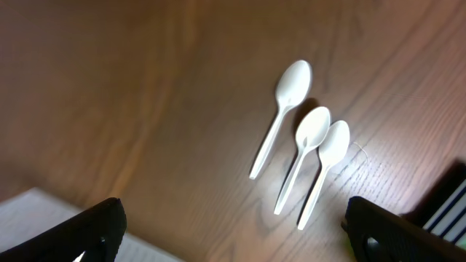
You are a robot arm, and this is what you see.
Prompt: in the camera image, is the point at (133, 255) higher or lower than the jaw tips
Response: lower

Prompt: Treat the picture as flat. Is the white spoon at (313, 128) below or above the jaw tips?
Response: above

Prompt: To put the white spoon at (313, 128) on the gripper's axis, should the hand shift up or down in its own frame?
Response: down

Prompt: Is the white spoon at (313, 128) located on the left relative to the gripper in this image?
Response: nope

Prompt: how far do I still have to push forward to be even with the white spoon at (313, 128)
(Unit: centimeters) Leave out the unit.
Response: 20.8

